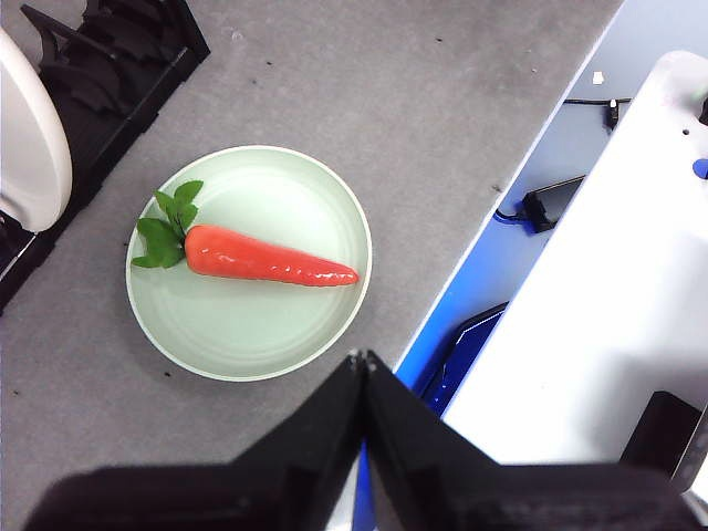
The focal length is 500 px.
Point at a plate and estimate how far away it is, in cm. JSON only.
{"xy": [267, 321], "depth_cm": 41.1}
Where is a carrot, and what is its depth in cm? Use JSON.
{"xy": [267, 254], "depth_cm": 40.0}
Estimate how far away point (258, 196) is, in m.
0.436
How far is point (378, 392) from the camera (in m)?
0.104
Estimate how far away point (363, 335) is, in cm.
40.7
